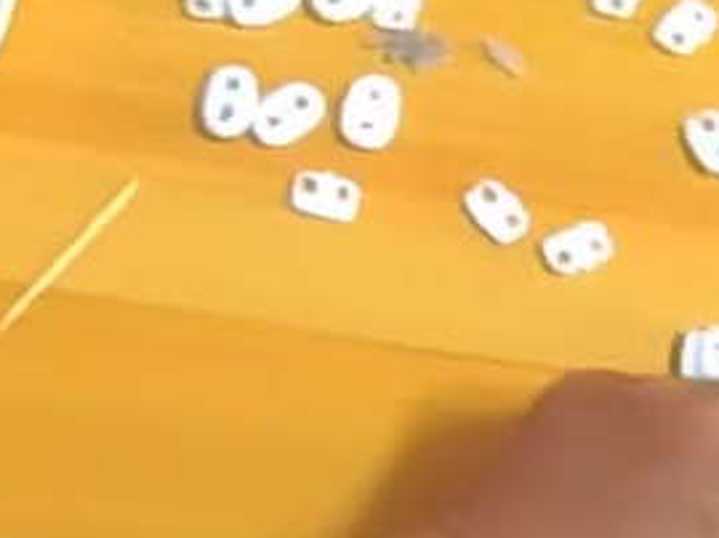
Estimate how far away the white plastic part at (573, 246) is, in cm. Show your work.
Edges: (539, 249), (615, 249)
True size ~ 2.2 cm
Size in the image = 615 - 539 = 76 px
Focal length ~ 1530 px
Depth = focal length * true size / size in the image = 1530 * 2.2 / 76 = 44.3 cm
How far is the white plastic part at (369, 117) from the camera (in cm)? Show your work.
Edges: (369, 74), (369, 151)
True size ~ 2.3 cm
Size in the image = 151 - 74 = 77 px
Depth = focal length * true size / size in the image = 1530 * 2.3 / 77 = 45.7 cm
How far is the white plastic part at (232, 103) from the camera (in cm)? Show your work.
Edges: (229, 65), (229, 141)
True size ~ 2.3 cm
Size in the image = 141 - 65 = 76 px
Depth = focal length * true size / size in the image = 1530 * 2.3 / 76 = 46.3 cm
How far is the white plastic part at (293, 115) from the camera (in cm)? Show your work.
Edges: (255, 116), (326, 116)
True size ~ 2.1 cm
Size in the image = 326 - 255 = 71 px
Depth = focal length * true size / size in the image = 1530 * 2.1 / 71 = 45.3 cm
